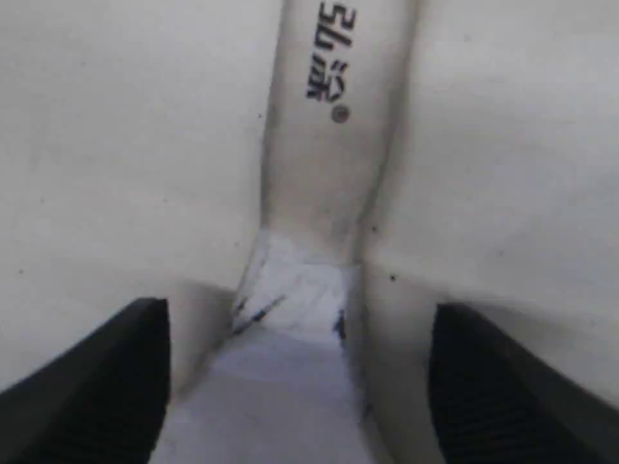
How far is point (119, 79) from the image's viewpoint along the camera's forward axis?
0.131m

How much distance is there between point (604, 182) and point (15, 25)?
0.134 meters

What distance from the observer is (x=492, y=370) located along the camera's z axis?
0.091 metres

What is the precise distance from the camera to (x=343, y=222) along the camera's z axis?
0.401 ft

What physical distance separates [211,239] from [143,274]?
2.0 centimetres

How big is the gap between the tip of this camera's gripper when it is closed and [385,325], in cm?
2.0

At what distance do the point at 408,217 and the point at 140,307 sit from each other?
0.057 metres

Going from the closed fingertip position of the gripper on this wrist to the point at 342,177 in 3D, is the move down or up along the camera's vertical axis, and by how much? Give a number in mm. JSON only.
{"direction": "up", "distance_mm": 35}

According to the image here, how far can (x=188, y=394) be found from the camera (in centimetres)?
13.7

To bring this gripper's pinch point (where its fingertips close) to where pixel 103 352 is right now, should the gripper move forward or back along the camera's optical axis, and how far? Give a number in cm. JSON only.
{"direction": "back", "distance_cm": 3.1}

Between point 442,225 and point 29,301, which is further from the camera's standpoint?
point 29,301

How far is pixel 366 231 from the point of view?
12.5cm

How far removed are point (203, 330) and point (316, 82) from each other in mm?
62

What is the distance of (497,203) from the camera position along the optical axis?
0.118 metres

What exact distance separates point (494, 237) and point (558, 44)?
3.9cm

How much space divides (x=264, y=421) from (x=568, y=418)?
0.075 meters

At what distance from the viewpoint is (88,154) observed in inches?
5.31

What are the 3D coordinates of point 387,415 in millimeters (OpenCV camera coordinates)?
(17, 41, 130)

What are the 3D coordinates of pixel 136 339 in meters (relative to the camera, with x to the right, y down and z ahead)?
(-0.029, 0.018, 0.098)

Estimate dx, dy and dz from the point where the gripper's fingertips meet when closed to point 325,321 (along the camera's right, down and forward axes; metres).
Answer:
(0.006, -0.004, 0.001)

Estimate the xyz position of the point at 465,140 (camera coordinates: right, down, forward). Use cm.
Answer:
(3.2, -1.9, 11.8)

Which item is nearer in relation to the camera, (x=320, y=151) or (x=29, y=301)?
(x=320, y=151)

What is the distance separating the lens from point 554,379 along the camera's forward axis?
88mm

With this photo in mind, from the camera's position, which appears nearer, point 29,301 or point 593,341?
point 593,341

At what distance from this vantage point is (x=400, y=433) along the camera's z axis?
0.129 m
